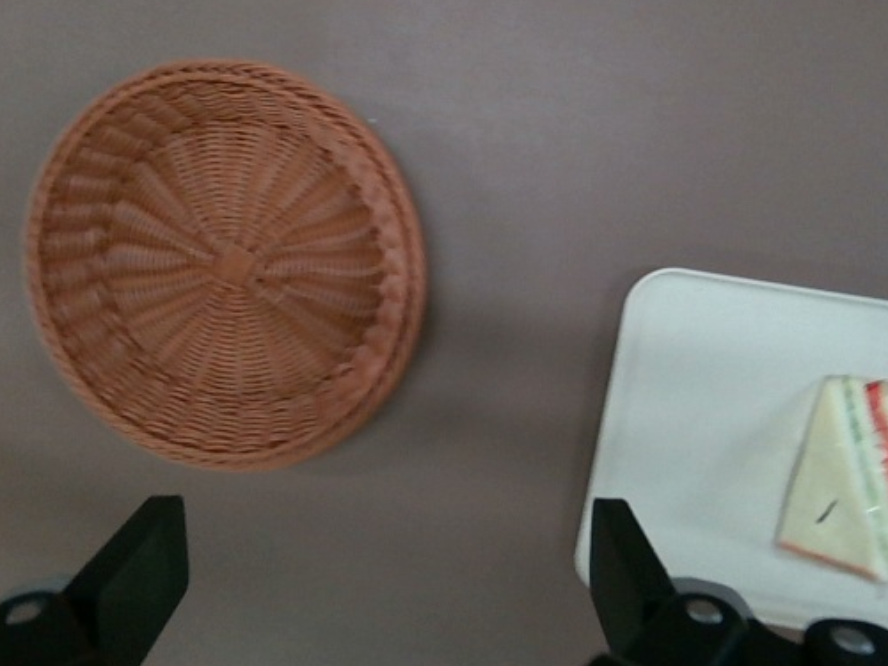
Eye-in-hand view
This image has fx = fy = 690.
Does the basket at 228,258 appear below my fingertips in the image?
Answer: No.
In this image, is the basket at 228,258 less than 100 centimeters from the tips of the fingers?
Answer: Yes.
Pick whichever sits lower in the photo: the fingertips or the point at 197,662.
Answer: The point at 197,662.
